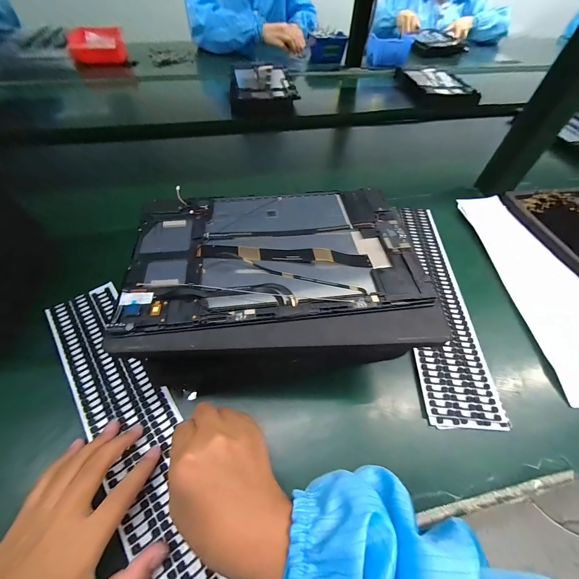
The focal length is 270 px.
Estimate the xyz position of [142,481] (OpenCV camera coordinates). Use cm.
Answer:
(-11.0, 14.3, 20.2)

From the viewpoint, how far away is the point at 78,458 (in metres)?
0.201

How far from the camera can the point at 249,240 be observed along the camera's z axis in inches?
9.63

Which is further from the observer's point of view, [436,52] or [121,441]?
[436,52]

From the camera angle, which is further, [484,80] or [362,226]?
[484,80]

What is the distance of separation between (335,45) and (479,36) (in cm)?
63.9

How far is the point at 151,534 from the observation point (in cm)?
19.8

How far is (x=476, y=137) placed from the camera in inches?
27.27

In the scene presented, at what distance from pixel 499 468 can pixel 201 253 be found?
31.2 centimetres

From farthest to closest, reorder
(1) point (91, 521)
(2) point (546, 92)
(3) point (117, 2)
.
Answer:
1. (3) point (117, 2)
2. (2) point (546, 92)
3. (1) point (91, 521)

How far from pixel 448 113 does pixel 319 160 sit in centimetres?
77.6

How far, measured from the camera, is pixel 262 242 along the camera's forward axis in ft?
0.802

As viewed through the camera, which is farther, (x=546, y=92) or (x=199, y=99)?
(x=199, y=99)

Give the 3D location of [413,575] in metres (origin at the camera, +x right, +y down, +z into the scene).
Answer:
(0.063, 0.145, 0.137)

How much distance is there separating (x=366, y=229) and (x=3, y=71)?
113.4cm

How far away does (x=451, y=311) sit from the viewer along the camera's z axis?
313mm

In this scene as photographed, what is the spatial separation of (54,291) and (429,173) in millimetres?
942

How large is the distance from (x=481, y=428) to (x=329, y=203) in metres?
0.254

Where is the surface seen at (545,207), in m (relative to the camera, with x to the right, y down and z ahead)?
(0.389, -0.125, 0.411)

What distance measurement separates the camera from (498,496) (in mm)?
217

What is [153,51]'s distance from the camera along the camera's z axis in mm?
885

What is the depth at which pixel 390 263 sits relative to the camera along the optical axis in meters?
0.230

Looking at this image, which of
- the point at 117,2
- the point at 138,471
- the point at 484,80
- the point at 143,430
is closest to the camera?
the point at 138,471
